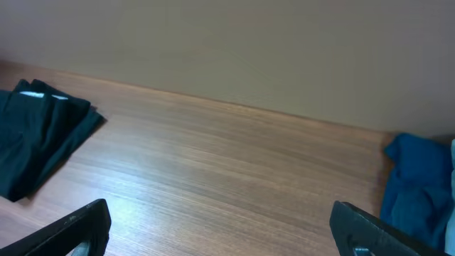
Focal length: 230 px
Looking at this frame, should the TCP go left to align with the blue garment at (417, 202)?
No.
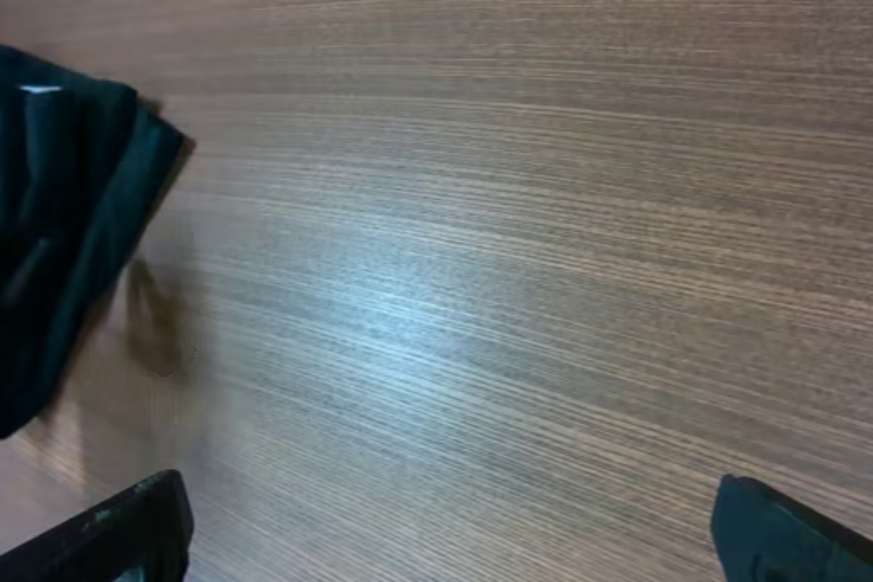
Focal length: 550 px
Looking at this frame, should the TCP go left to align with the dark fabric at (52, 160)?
Yes.
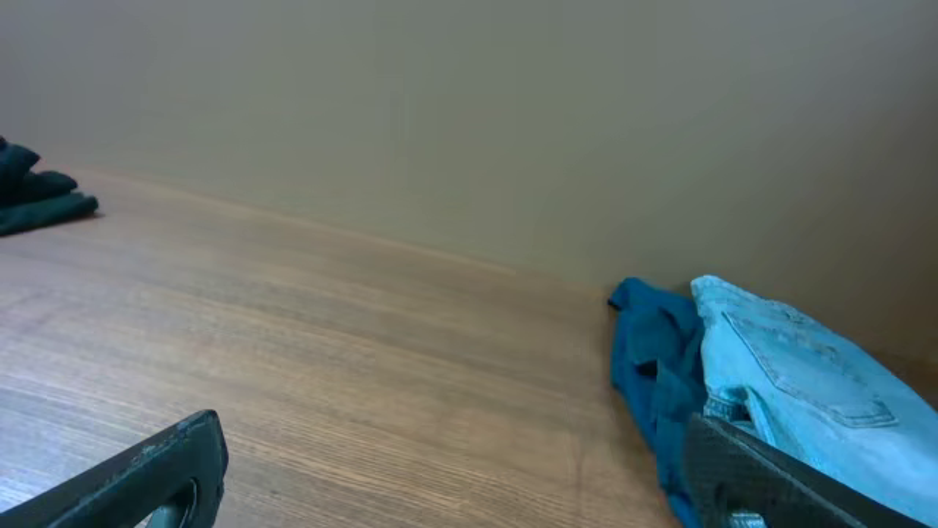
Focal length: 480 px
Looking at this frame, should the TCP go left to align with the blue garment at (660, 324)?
No.
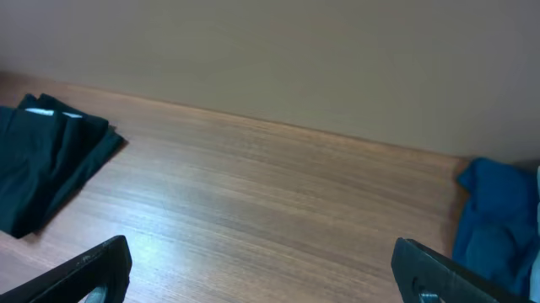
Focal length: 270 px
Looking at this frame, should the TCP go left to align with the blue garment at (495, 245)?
No.
